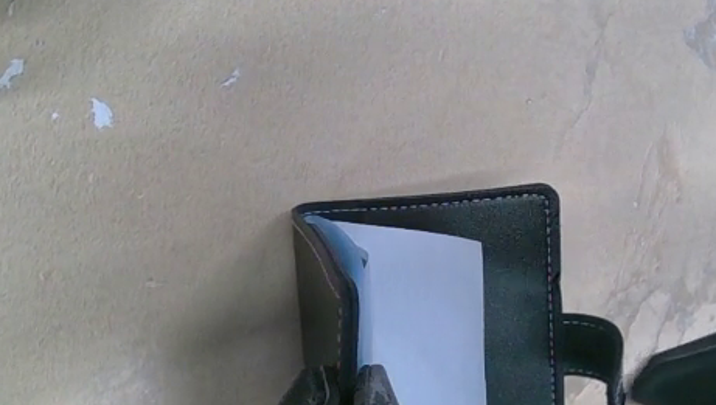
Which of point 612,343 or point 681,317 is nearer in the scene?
point 612,343

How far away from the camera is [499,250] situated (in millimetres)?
193

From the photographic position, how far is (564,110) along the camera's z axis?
0.264 m

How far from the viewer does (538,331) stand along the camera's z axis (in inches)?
7.65

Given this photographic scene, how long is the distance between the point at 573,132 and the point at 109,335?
189 millimetres

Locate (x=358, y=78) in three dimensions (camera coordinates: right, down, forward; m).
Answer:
(0.000, -0.038, 0.214)

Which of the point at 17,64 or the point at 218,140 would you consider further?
the point at 218,140

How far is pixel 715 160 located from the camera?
32.3 centimetres

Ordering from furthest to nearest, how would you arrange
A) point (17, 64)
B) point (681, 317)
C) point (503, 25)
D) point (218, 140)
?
1. point (681, 317)
2. point (503, 25)
3. point (218, 140)
4. point (17, 64)

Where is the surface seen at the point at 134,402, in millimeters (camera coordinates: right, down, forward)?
(-62, 56, 183)

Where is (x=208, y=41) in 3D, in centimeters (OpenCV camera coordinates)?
(-4.0, -4.3, 18.8)

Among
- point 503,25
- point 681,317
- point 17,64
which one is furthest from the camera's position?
point 681,317

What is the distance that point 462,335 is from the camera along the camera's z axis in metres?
0.176

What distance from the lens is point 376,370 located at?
0.136 m

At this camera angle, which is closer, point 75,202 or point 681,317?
point 75,202

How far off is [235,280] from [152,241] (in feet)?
0.087

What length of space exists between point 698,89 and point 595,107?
0.073 m

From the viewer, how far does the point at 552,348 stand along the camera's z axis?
0.195 meters

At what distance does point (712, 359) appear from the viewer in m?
0.128

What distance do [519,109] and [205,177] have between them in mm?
123

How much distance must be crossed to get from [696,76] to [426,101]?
0.520ft

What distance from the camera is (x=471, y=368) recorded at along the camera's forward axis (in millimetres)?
176

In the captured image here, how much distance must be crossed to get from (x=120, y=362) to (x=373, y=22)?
12.7cm
